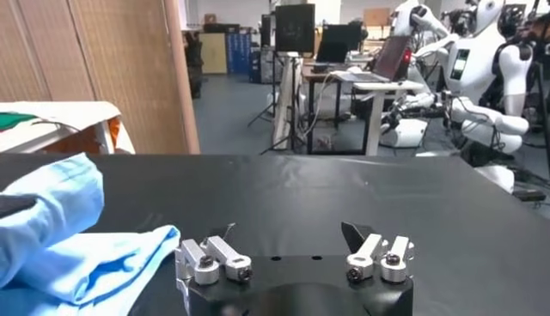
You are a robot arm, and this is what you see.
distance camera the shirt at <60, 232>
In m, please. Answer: It's about 0.261 meters away.
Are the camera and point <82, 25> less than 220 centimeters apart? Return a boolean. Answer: True
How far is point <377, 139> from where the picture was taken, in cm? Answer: 171.9 centimeters or so.
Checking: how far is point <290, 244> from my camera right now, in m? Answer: 0.388 meters or so.
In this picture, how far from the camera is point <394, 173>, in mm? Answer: The depth is 573 millimeters.
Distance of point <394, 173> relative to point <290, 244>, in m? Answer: About 0.303 meters, straight-line.
